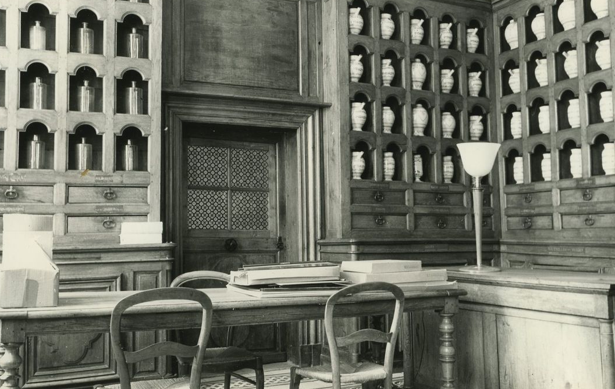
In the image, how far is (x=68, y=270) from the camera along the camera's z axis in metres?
3.71

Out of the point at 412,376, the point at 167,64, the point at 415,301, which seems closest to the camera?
the point at 415,301

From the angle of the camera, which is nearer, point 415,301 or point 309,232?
point 415,301

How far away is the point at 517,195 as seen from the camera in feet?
17.1

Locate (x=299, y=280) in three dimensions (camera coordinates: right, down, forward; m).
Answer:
(-0.03, 0.37, 2.57)

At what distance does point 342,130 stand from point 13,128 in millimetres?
2370

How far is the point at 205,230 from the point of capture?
4.74 m

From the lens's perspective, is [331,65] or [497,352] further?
[331,65]

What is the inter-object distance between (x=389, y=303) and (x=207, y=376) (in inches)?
84.7

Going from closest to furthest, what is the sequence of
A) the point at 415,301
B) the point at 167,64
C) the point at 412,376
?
1. the point at 415,301
2. the point at 412,376
3. the point at 167,64

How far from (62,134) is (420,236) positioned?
2.84 m

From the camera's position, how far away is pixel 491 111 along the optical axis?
215 inches

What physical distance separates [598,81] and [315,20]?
2.24 meters

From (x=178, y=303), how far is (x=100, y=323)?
30 centimetres

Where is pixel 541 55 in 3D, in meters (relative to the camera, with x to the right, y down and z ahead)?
(1.95, -1.16, 5.05)

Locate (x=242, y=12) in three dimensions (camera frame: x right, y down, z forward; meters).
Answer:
(-0.51, -1.43, 4.76)

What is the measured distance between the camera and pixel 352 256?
4638mm

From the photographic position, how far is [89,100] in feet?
13.2

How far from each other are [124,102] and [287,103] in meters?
1.27

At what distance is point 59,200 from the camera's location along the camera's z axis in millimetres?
3821

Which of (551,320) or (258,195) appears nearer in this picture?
(551,320)

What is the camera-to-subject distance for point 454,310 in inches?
113

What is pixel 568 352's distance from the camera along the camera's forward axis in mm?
2845
